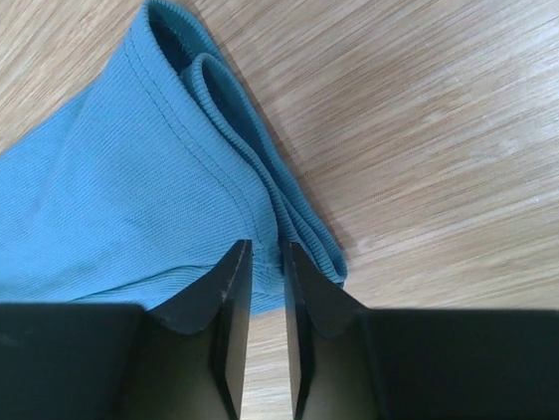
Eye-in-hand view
From the lens, pixel (266,218) is about 0.159 m away.
The estimated distance from pixel (363,26) to pixel (337,299) is 0.094 m.
Of pixel (84,34) and pixel (337,299), the one sitting further away is pixel (84,34).
Checking pixel (253,366) against pixel (363,26), the farther from the camera turns out to be pixel (253,366).
Of pixel (6,287) and pixel (139,219), the one farther from the camera is pixel (6,287).
